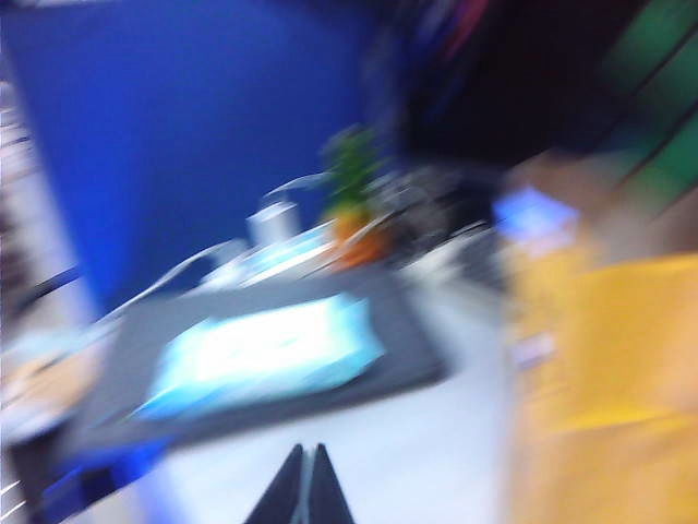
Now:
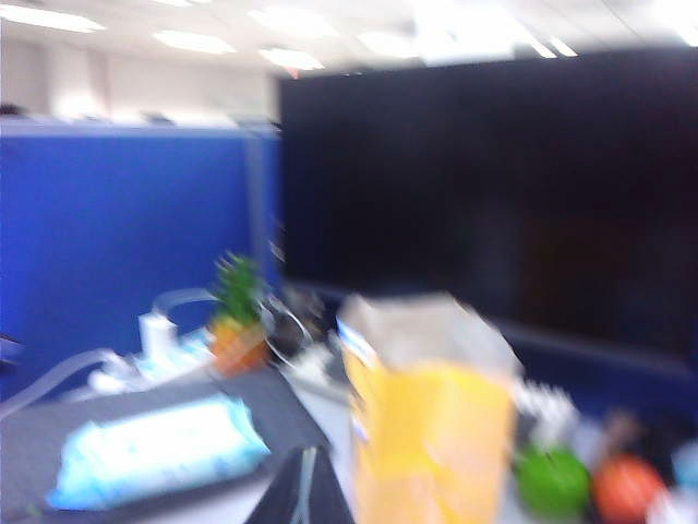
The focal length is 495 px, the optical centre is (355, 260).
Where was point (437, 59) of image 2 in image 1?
out of view
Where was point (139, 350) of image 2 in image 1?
[253, 244]
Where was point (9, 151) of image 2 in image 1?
[86, 28]
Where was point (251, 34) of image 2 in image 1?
out of view
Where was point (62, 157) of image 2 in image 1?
[143, 30]
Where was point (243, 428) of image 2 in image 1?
[347, 332]
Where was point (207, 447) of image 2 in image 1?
[304, 352]
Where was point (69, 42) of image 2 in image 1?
out of view
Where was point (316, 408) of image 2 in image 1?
[438, 310]
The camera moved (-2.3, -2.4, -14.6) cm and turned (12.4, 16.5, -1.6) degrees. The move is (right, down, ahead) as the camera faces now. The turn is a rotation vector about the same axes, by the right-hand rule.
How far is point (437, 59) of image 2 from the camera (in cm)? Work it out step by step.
Same point in image 1: out of view, so can't triangulate
Estimated depth: about 61.9 cm
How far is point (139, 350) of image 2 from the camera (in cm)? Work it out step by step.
Same point in image 1: (253, 244)
Lens distortion: small
Without the rotation = (253, 244) rotated by (-12.4, -16.5, 1.6) degrees = (85, 352)
Parallax in x = 85 - 139 = -54 px
Pixels from centre = 85 - 355 = -270 px
Depth = (focal length * move right - pixels from centre * move ahead) / parallax = (495 * (-2.3) - (-270) * (-14.6)) / (-54) = (-1138.5 - 3942) / (-54) = -5080.5 / (-54) = 94.1 cm
